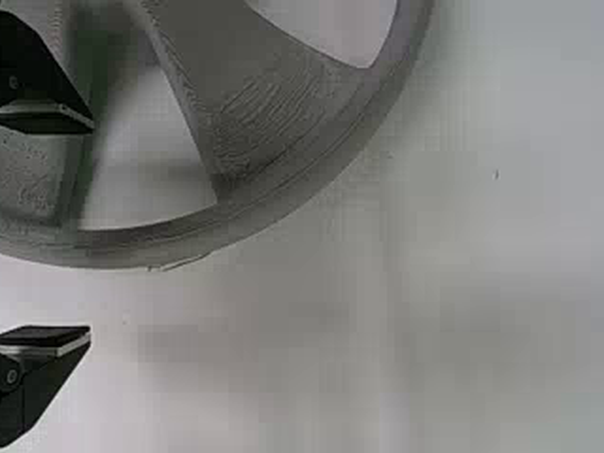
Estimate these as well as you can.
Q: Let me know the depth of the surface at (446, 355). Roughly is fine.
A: About 0.20 m
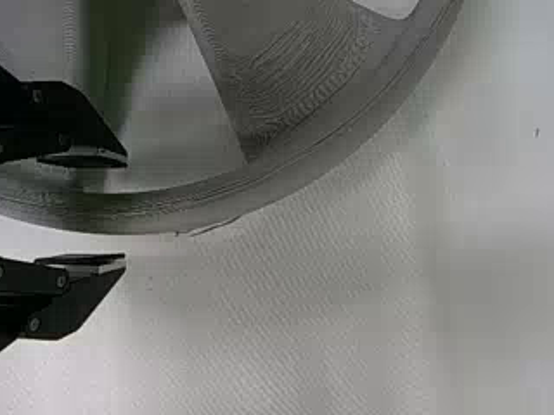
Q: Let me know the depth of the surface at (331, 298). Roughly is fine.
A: About 0.18 m
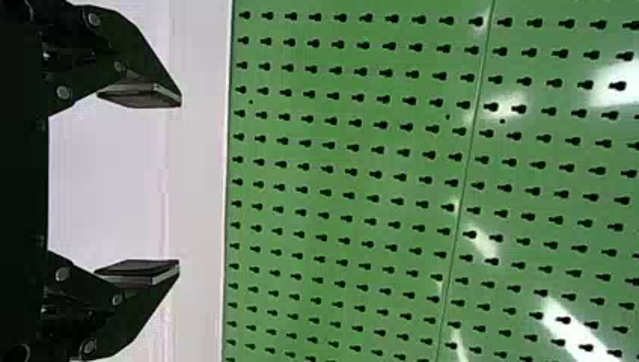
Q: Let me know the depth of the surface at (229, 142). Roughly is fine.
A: About 0.75 m
